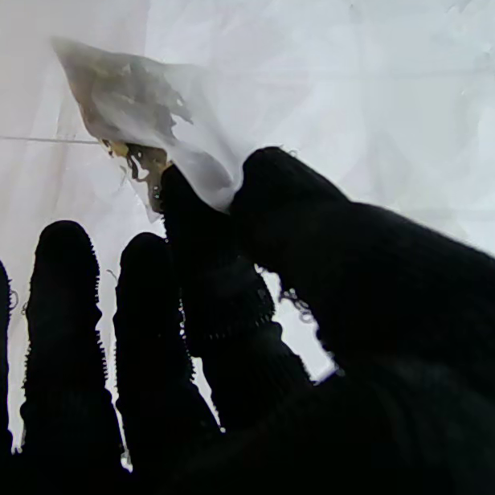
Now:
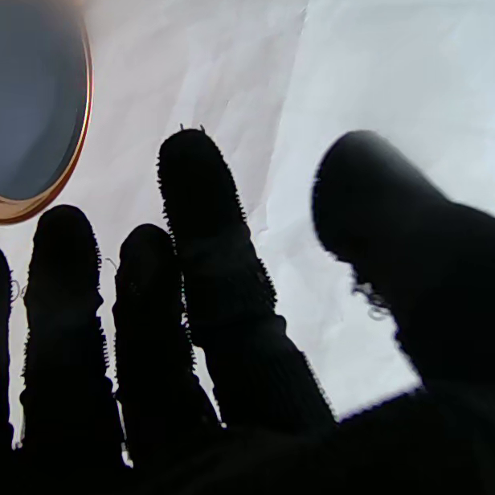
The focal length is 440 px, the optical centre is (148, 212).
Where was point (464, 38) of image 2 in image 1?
[285, 0]
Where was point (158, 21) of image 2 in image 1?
[15, 16]
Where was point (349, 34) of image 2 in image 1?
[190, 8]
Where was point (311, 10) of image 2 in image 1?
out of view
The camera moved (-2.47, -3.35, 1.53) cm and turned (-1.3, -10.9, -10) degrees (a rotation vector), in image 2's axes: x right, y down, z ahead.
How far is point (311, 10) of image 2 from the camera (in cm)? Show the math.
Same point in image 1: out of view, so can't triangulate
Estimated depth ≈ 42.1 cm
